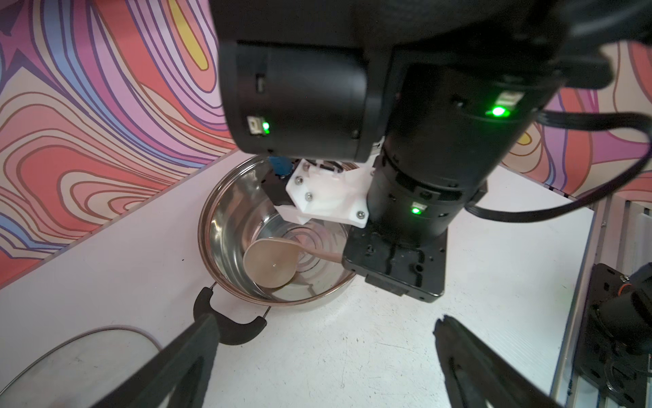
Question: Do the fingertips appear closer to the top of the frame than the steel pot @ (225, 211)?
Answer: No.

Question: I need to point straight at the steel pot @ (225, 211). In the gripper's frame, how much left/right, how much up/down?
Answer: Go 16 cm left and 9 cm down.

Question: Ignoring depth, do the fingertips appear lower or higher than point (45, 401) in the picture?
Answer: In the picture, the fingertips appear higher than point (45, 401).

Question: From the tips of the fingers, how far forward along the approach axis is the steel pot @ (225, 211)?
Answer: 26 cm ahead.

